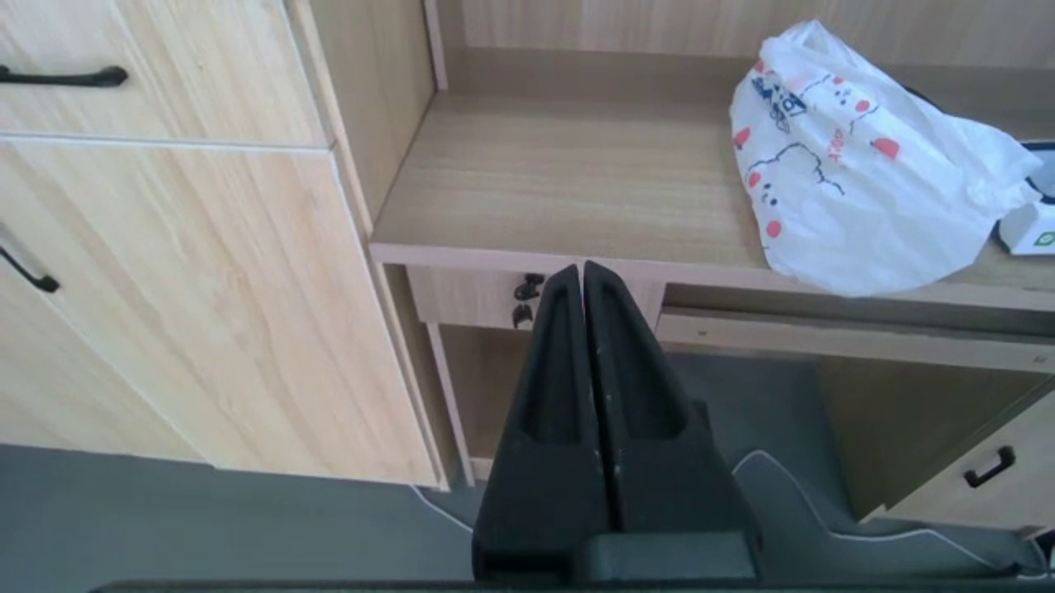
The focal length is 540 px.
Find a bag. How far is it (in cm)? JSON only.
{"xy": [884, 182], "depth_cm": 43.1}
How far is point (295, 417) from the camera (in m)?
0.732
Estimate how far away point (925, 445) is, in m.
0.787
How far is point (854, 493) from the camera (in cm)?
95.3
